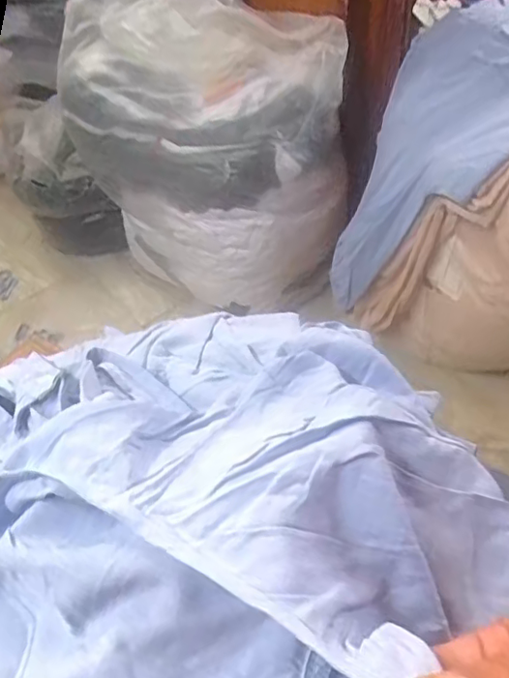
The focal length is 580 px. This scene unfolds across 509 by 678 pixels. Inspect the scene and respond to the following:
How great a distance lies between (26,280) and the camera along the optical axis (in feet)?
4.961

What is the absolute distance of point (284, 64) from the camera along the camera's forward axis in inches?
40.95

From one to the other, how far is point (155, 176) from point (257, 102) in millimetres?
258

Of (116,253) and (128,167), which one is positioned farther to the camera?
(116,253)

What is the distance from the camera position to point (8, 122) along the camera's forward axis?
4.941 feet

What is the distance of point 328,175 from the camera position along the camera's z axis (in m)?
1.168

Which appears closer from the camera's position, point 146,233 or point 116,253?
point 146,233

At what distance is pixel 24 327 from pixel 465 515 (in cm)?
128.4

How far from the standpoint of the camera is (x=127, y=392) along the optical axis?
1.332 feet

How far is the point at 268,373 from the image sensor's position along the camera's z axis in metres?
0.328

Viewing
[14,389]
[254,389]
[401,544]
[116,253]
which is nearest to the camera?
[401,544]

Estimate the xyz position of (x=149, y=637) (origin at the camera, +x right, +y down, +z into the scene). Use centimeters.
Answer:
(-4.3, 12.2, 24.1)

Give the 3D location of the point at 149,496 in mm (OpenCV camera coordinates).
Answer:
(-47, 71, 263)

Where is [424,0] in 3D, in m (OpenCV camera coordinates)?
(0.300, -0.597, 1.008)

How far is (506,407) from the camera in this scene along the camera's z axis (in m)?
1.144

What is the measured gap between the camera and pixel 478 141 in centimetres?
90.9

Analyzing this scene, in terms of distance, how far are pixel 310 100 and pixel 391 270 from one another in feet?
1.141

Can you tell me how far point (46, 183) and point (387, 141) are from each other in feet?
2.566

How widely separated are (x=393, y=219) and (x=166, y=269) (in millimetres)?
560

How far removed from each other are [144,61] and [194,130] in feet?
0.503

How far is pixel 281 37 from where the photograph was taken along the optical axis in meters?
1.018

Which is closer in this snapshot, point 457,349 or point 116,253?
point 457,349

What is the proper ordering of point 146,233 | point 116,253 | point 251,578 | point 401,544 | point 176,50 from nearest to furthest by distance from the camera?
point 251,578 < point 401,544 < point 176,50 < point 146,233 < point 116,253
